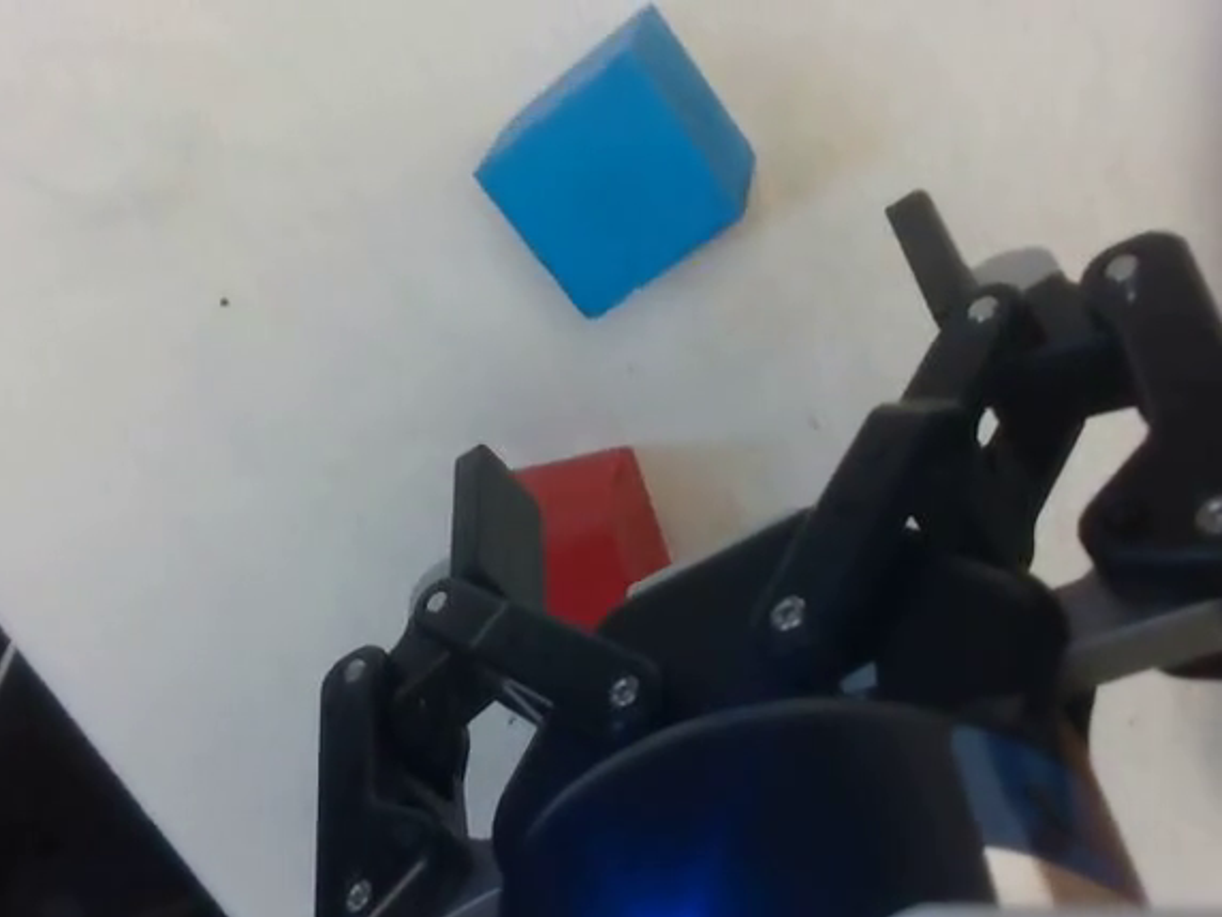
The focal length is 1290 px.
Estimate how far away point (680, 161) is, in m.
0.313
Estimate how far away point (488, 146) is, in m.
0.372
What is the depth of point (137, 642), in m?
0.504
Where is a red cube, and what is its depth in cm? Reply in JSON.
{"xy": [592, 535], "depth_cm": 37.8}
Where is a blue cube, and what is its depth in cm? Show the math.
Pixel: (614, 159)
Edge pixels: (523, 240), (714, 97)
Span in the image = sqrt((714 - 523)**2 + (240 - 97)**2) = 239 px
Real span ~ 6.3 cm
Depth = focal length * real span / span in the image = 1290 * 6.3 / 239 = 34.0 cm
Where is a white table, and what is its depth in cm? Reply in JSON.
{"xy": [178, 278], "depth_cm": 41.4}
